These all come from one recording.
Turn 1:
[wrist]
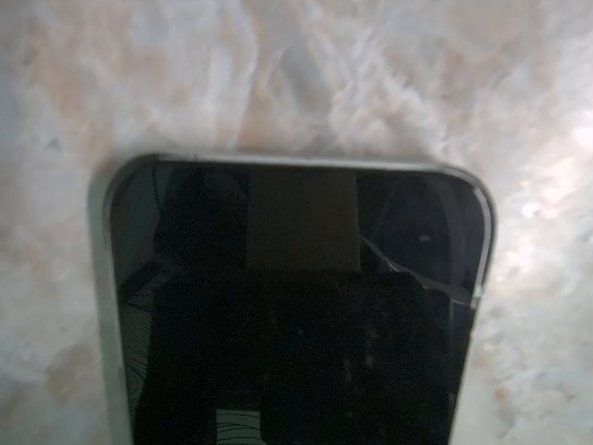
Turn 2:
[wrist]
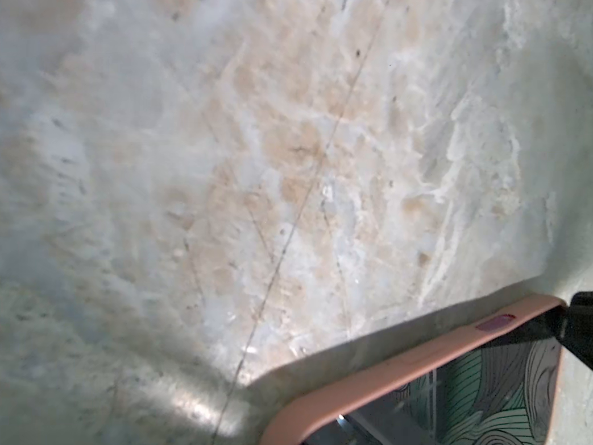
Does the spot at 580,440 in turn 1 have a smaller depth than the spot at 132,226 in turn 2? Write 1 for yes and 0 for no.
0
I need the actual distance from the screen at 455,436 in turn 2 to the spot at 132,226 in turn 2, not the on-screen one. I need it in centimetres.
12.0 centimeters.
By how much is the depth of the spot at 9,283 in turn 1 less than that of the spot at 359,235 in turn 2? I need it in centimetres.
2.6 centimeters.
